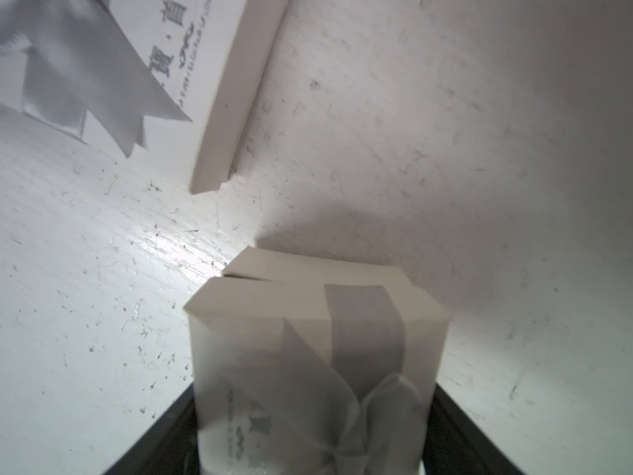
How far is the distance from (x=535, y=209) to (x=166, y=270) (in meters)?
0.171

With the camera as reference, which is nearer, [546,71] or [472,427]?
[472,427]

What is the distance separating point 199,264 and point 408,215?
3.94 inches

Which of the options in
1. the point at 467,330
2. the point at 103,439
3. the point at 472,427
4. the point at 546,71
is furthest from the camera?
the point at 103,439

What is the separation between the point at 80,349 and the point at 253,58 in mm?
162

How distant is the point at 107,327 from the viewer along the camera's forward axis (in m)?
0.138

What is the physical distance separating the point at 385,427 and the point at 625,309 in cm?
13.4

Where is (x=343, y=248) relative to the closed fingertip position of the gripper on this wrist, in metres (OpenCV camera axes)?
(0.013, -0.045, 0.028)

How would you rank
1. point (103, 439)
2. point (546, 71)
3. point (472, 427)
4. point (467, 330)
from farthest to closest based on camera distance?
point (103, 439) → point (467, 330) → point (546, 71) → point (472, 427)

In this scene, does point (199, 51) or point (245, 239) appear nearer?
point (199, 51)

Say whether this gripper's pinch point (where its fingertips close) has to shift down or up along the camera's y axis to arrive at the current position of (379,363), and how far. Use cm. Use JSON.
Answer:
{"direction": "up", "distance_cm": 1.8}

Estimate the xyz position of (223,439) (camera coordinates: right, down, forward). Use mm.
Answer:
(-25, 51, 72)

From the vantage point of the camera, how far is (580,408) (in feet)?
0.446

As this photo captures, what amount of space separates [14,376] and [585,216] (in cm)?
29.8

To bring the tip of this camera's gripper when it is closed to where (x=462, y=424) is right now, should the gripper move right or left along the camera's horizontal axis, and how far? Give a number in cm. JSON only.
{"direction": "right", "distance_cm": 3.9}

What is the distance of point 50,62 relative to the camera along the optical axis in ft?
0.234

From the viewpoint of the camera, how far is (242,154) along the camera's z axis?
4.55 inches

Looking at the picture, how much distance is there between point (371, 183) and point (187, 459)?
0.361ft

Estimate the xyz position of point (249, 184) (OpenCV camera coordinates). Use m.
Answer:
(-0.030, -0.022, 0.119)

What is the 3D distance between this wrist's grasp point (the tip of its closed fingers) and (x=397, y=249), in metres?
0.064

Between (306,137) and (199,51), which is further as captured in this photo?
(306,137)

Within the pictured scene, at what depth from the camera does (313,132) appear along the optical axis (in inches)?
4.42

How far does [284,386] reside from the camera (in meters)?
0.070

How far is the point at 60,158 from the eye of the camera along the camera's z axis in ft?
0.390

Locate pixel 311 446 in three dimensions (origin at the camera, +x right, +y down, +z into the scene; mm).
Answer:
(-1, 53, 73)

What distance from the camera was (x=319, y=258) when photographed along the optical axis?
0.402ft

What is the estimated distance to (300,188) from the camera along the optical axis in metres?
0.118
